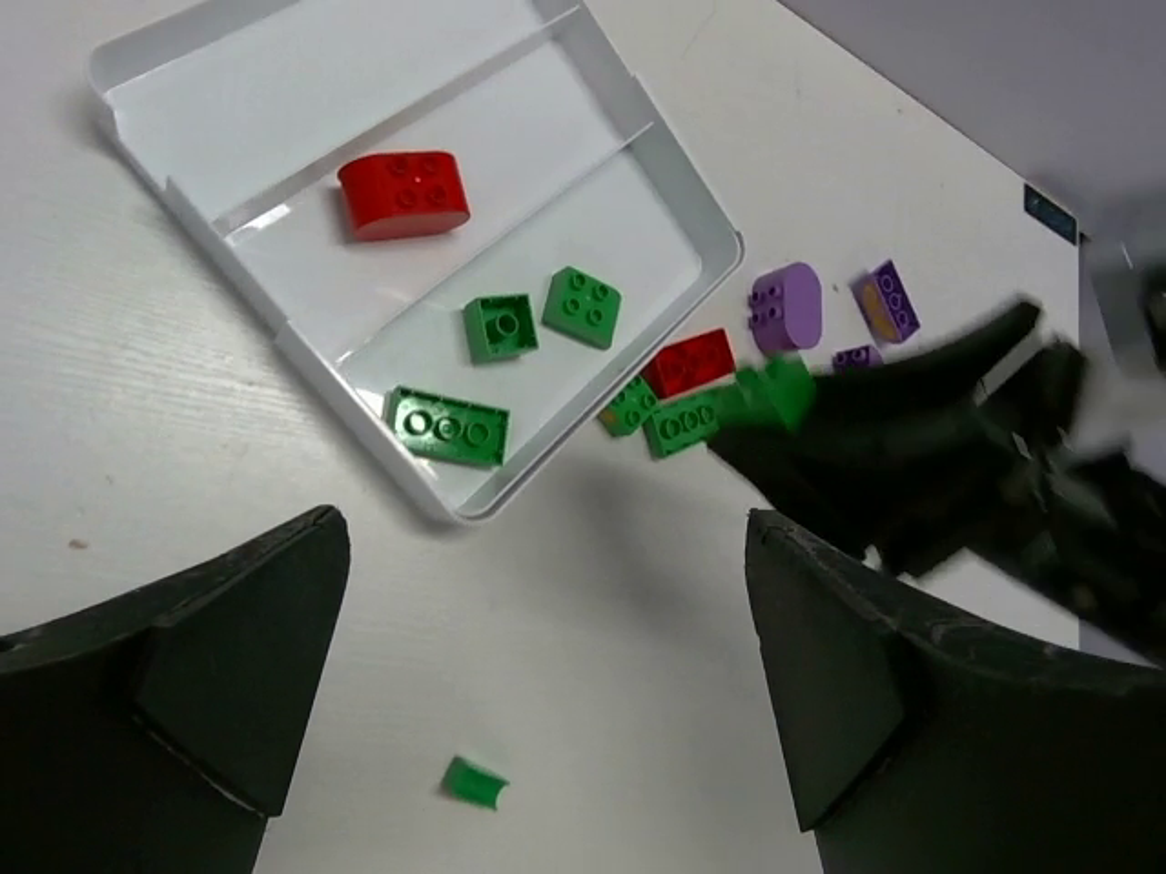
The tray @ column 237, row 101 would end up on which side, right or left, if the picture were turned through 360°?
left
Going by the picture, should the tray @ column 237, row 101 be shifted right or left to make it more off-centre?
left
